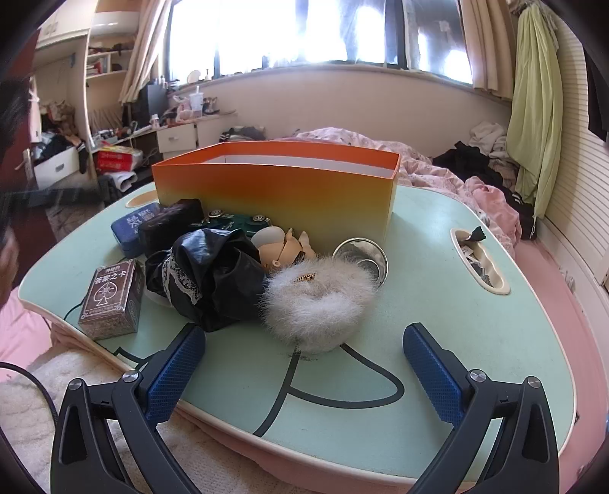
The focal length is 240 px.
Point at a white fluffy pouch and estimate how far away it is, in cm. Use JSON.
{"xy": [316, 301], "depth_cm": 10.7}
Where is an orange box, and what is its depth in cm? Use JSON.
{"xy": [335, 192], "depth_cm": 14.6}
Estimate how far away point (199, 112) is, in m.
1.130
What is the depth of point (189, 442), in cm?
7.3
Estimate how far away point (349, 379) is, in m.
0.099
